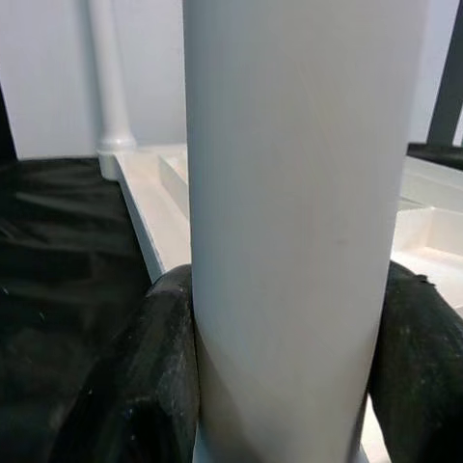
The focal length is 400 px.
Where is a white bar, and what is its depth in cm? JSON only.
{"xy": [302, 86], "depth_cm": 5.7}
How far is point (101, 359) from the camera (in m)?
0.06
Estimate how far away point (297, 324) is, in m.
0.07
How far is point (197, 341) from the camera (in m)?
0.07
